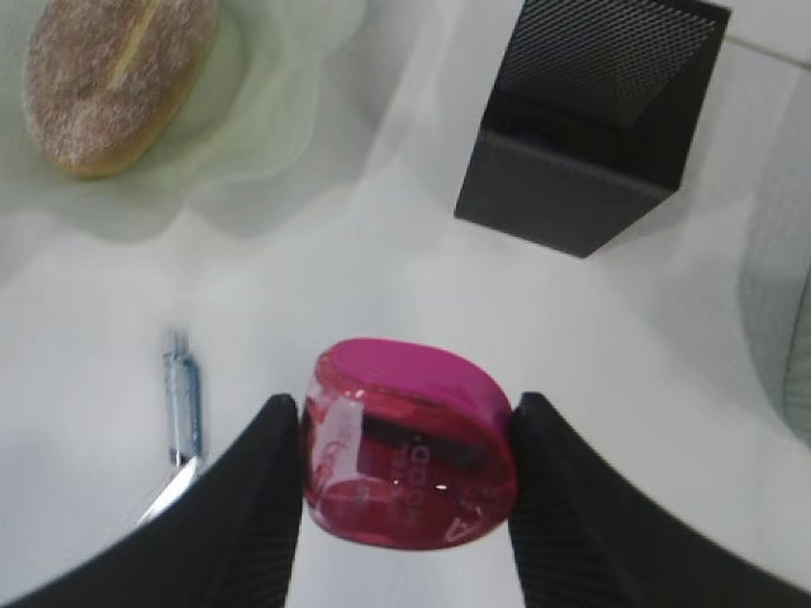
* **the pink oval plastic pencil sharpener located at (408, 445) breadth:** 3.5 cm
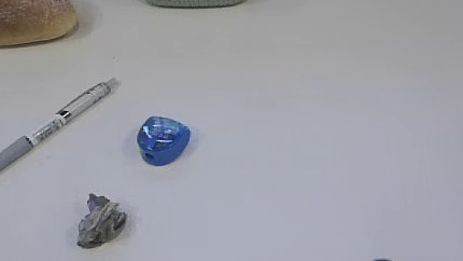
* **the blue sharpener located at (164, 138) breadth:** 4.2 cm
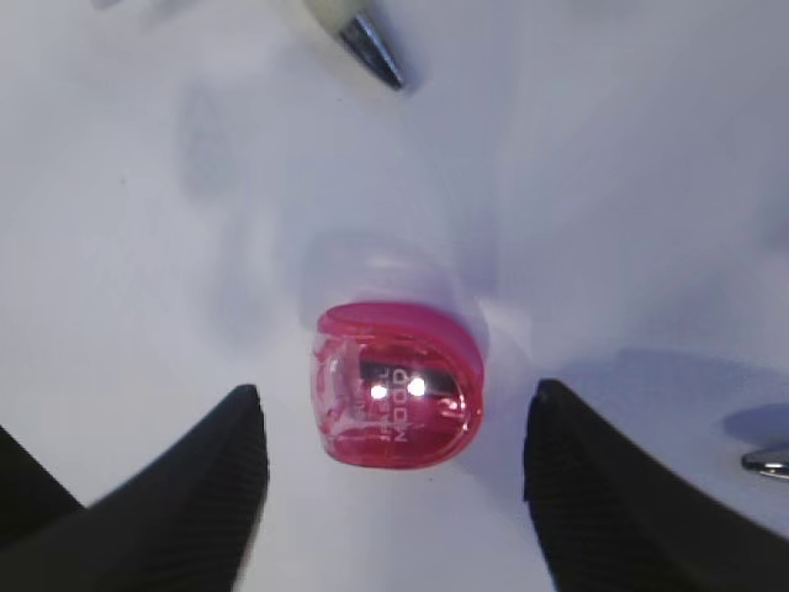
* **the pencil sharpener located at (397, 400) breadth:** 4.0 cm
